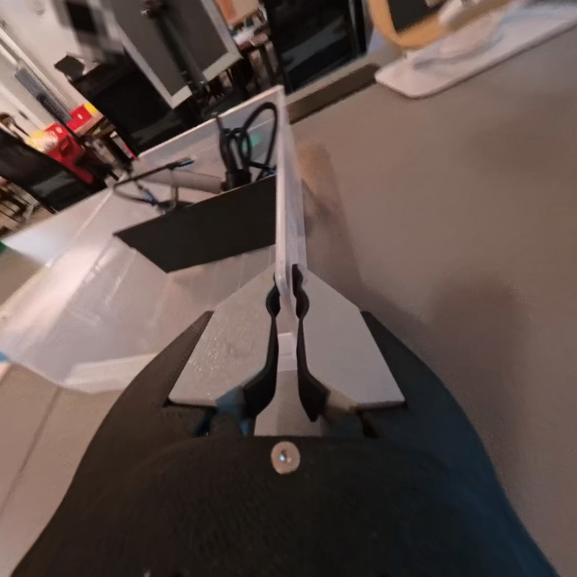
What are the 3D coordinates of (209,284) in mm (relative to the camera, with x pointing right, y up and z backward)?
(-92, 5, -280)

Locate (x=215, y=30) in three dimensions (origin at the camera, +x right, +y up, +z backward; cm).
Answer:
(-16.9, 60.1, -56.4)

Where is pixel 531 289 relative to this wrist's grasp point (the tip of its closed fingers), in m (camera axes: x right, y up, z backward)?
(0.161, -0.016, -0.008)

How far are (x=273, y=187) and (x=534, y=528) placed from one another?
0.827 ft

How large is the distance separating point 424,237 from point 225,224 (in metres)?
0.189

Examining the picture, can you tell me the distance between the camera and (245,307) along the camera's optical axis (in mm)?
97

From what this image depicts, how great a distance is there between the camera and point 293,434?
16.1 centimetres

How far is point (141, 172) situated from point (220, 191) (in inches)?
5.43

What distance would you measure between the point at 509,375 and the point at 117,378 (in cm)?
26.6

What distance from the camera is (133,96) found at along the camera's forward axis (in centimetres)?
158.7

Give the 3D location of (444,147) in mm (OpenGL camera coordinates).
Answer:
(173, 157, -270)

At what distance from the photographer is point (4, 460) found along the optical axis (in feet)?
0.781

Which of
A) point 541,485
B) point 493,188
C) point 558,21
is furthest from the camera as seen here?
point 558,21

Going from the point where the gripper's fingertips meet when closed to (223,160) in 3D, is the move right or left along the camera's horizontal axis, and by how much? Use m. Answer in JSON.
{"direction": "left", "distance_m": 0.065}

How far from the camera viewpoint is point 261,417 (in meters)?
0.176

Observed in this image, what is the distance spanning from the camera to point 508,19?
370 millimetres

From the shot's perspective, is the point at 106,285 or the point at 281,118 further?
the point at 106,285

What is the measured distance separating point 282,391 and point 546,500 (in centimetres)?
14.2

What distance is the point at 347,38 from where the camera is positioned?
1.454m

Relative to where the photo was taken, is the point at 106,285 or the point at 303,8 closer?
the point at 106,285

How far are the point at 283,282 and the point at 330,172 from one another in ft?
0.867

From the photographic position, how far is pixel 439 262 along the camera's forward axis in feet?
0.637

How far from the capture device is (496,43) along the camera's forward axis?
0.346 meters

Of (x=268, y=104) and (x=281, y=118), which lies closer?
(x=281, y=118)

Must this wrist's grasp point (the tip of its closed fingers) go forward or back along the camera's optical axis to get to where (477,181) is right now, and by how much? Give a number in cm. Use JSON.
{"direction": "forward", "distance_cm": 7.4}

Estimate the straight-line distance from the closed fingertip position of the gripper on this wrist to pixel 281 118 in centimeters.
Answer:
15.6

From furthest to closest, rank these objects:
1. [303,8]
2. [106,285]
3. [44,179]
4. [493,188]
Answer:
[44,179]
[303,8]
[106,285]
[493,188]
